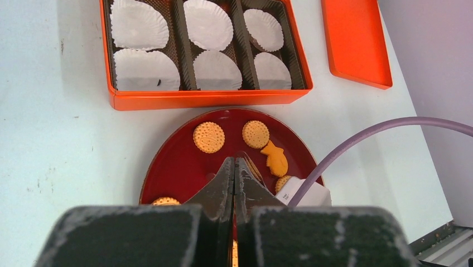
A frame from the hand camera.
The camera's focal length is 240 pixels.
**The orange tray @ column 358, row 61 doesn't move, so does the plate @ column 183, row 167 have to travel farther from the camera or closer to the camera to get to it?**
farther

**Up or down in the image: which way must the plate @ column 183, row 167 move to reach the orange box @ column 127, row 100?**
up

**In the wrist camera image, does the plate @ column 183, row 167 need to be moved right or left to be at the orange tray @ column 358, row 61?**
right

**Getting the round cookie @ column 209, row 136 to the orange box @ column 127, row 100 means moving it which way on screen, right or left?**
left

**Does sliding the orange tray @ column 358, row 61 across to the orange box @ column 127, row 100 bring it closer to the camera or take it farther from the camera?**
closer

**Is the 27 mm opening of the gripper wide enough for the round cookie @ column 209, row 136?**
No

